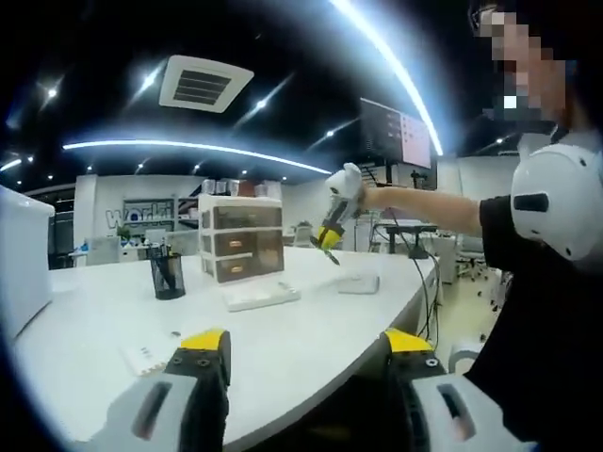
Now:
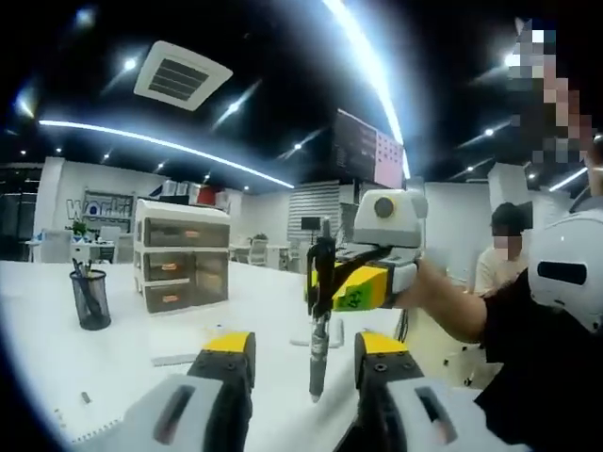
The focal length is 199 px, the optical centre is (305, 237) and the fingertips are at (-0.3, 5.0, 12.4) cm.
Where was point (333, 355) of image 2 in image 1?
[370, 298]
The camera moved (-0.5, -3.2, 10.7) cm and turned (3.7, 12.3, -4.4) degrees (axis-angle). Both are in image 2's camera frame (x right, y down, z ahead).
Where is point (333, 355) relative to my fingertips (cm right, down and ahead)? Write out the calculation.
Match in image 1: (370, 298)
Lens distortion: too large to triangulate
Estimated depth ≈ 26.7 cm
Right of the camera ≈ 4.2 cm
Down from the camera ≈ 18.1 cm
Offset = (right, down, depth) − fingertips = (4.2, 18.1, 26.7) − (-0.3, 5.0, 12.4) = (4.5, 13.1, 14.3) cm
Between the fingers? no
